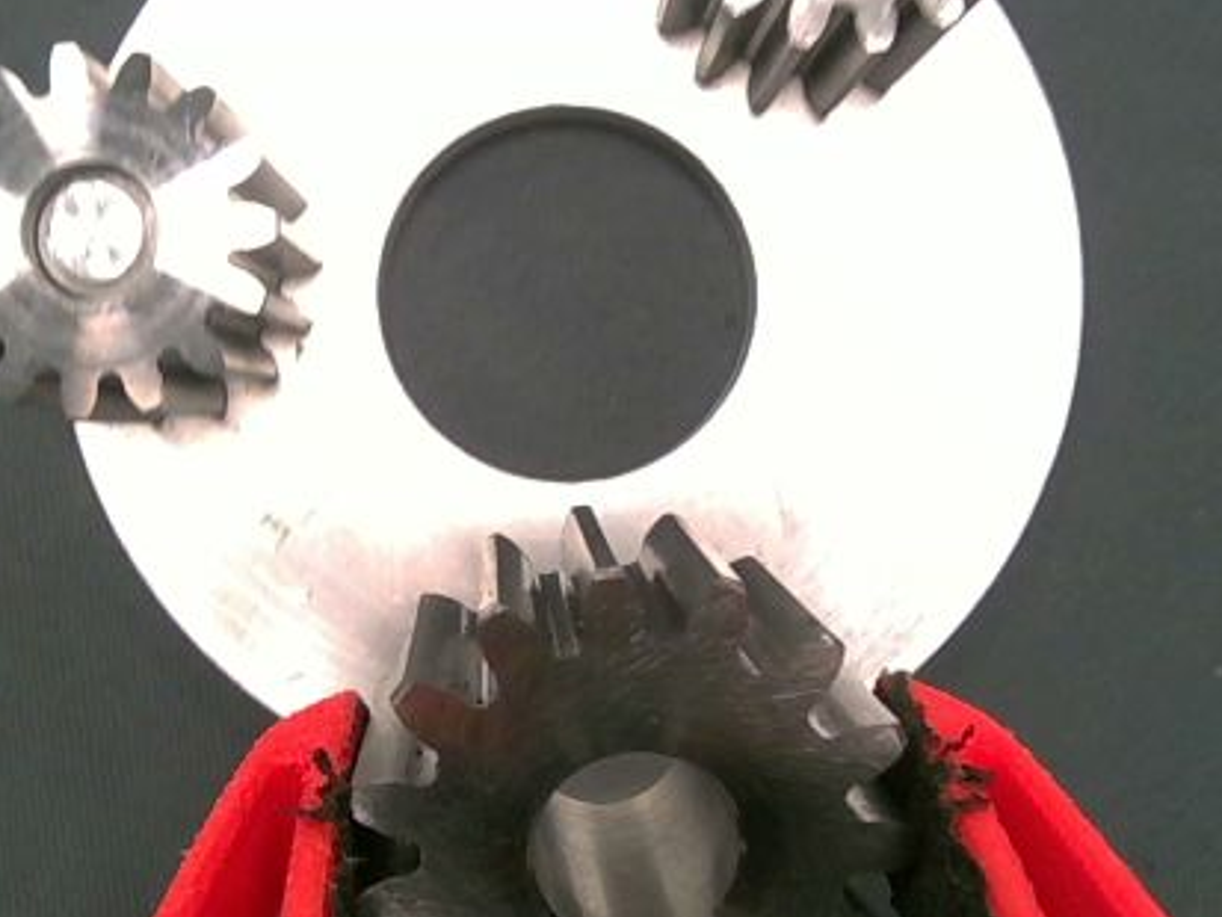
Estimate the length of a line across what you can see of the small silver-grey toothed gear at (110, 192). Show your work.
Actual size ≈ 3.4 cm
Edges: (108, 71), (115, 378)
Size in the image = √((115 - 108)² + (378 - 71)²) = 307 px
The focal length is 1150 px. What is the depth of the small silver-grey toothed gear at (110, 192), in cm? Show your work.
Depth = focal length × actual size / size in the image = 1150 × 3.4 / 307 = 12.7 cm
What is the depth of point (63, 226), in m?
0.12
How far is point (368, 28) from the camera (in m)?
0.15
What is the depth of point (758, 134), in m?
0.15
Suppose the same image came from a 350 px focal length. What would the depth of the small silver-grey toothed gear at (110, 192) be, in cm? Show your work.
Depth = focal length × actual size / size in the image = 350 × 3.4 / 307 = 3.9 cm
